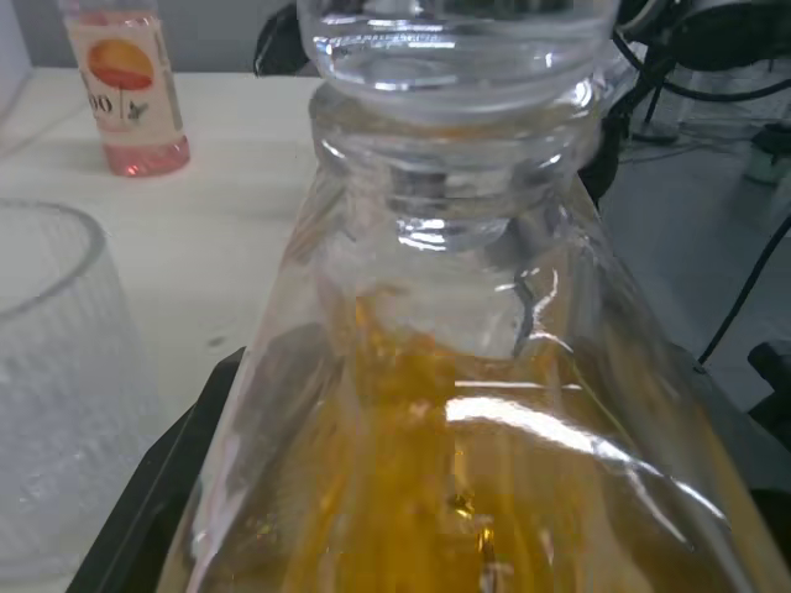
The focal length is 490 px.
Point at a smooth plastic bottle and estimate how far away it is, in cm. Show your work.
Pixel: (114, 33)
Edge pixels: (88, 93), (171, 72)
Apparent span = √((171 - 88)² + (93 - 72)²) = 86 px
Physical span ≈ 5.6 cm
Distance = focal length × physical span / apparent span = 490 × 5.6 / 86 = 31.9 cm
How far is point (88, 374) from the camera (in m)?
0.12
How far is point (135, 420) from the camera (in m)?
0.14
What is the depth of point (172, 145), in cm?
36.5
